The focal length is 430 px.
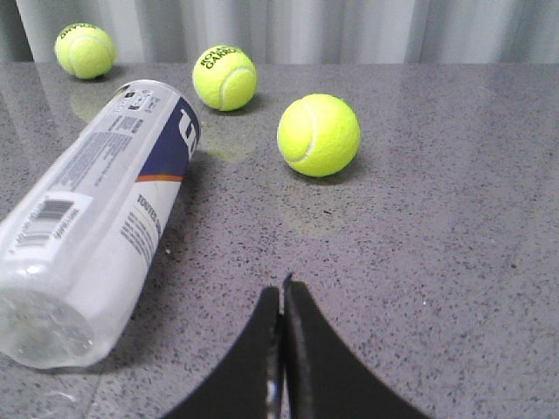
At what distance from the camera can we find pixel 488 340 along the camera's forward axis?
22.9 cm

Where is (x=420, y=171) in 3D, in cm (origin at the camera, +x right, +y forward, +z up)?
(12.3, 36.8, 2.4)

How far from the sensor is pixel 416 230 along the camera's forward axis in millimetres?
303

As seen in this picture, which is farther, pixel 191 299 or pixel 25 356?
pixel 191 299

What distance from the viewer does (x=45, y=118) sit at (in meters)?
0.454

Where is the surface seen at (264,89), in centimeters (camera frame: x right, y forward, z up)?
(-1.5, 52.8, 13.5)

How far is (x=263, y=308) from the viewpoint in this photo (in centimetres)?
9.8

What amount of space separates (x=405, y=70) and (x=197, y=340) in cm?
48.5

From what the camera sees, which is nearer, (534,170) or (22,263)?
(22,263)

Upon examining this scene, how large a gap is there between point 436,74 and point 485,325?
16.48 inches

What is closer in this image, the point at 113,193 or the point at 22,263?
the point at 22,263

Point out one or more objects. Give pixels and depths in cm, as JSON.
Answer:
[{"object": "tennis can", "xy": [93, 217], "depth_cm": 20.6}]

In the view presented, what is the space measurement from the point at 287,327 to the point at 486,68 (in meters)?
0.612

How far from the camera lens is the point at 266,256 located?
0.280m

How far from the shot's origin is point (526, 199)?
0.334 meters

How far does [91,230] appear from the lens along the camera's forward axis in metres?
0.201

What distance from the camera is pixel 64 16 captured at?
2.015 ft

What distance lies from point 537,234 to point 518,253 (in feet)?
0.098
